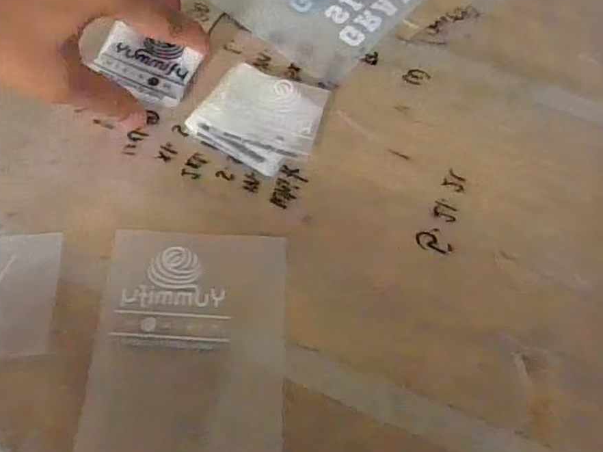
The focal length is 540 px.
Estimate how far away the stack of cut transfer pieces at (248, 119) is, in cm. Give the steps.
Edges: (192, 112), (311, 151)
True size ≈ 7.0 cm
Size in the image = sqrt((311 - 192)^2 + (151 - 112)^2) = 125 px
Depth = focal length * true size / size in the image = 540 * 7.0 / 125 = 30.2 cm
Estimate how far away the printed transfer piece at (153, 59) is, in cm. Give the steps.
Edges: (104, 41), (189, 85)
True size ≈ 5.5 cm
Size in the image = sqrt((189 - 104)^2 + (85 - 41)^2) = 96 px
Depth = focal length * true size / size in the image = 540 * 5.5 / 96 = 30.9 cm
